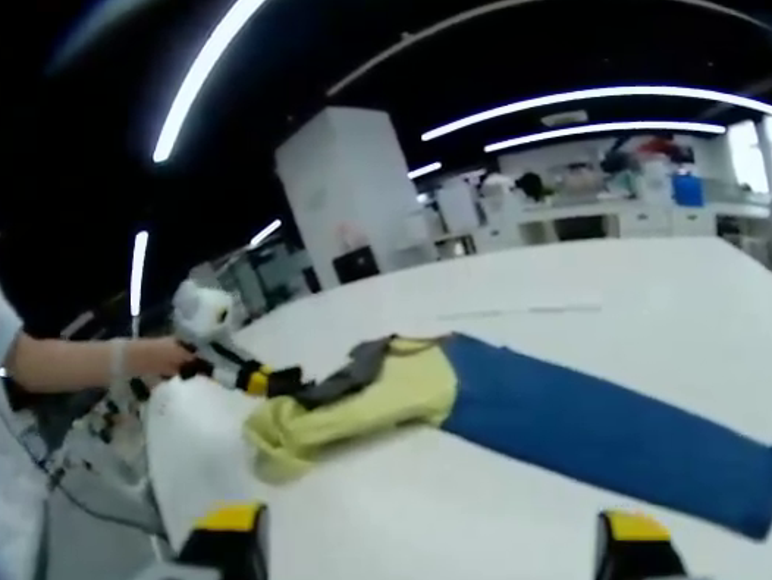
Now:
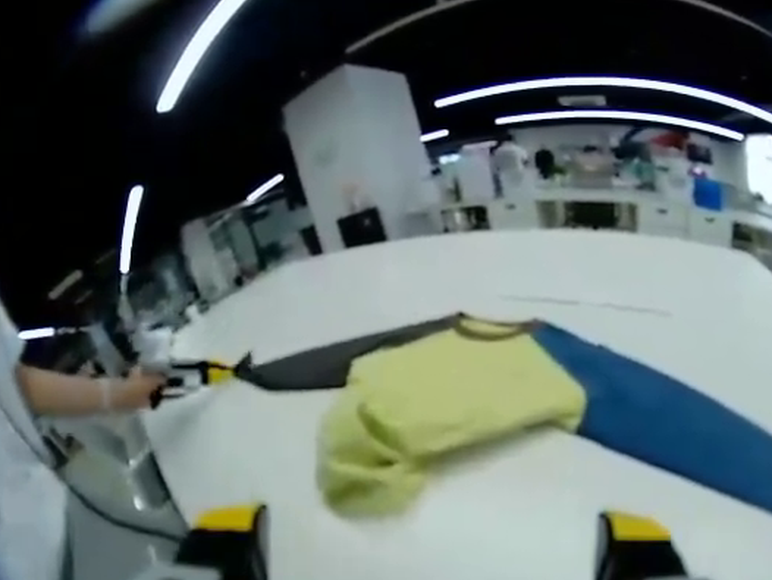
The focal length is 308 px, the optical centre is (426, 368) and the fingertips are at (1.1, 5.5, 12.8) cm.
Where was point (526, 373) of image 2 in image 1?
[417, 379]
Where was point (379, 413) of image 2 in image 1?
[285, 411]
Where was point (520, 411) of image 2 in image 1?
[387, 409]
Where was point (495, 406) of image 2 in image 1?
[368, 405]
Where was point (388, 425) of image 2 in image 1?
[285, 419]
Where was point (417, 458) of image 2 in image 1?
[301, 447]
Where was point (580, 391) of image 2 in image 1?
[453, 390]
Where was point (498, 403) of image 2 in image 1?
[372, 403]
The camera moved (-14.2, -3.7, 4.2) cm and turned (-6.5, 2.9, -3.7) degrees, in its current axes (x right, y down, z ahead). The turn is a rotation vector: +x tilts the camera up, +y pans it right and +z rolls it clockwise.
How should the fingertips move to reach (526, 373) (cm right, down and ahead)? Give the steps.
In image 1: (417, 379)
Lens distortion: small
With the camera's turn undone = (417, 379) rotated by (6.5, -2.9, 3.7) degrees = (402, 343)
Disparity in x = 402 - 526 = -124 px
Pixels from centre = 402 - 426 = -24 px
Depth = (focal length * move right - pixels from centre * move ahead) / disparity = (308 * (-14.2) - (-24) * 4.2) / (-124) = (-4373.6 - (-100.8)) / (-124) = -4272.8 / (-124) = 34.5 cm
Right of the camera ≈ 11.6 cm
Down from the camera ≈ 0.5 cm
From the fingertips = (right, down, depth) - fingertips = (11.6, 0.5, 34.5) - (1.1, 5.5, 12.8) = (10.5, -5.0, 21.7) cm
If I closed now, would that point be between the fingertips? no
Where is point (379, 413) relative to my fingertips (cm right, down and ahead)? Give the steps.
In image 1: (285, 411)
Lens distortion: too large to triangulate
Estimated depth ≈ 27.8 cm
Right of the camera = (x - centre x) * depth / focal length = (379 - 426) * 27.8 / 308 = -4.2 cm
Down from the camera = (y - centre y) * depth / focal length = (413 - 368) * 27.8 / 308 = 4.1 cm
From the fingertips = (right, down, depth) - fingertips = (-4.2, 4.1, 27.8) - (1.1, 5.5, 12.8) = (-5.3, -1.4, 15.0) cm
If I closed now, would that point be between the fingertips? no
